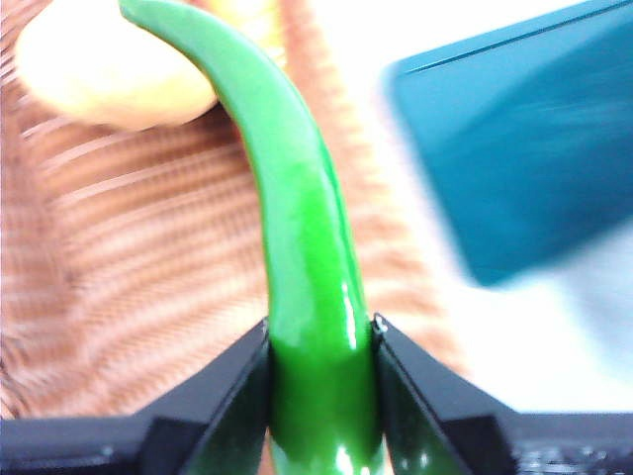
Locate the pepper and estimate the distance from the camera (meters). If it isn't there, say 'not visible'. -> 302,228, 0.114m
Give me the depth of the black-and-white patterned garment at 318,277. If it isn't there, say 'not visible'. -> not visible
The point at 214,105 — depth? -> about 0.261m
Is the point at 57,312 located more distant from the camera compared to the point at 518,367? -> no
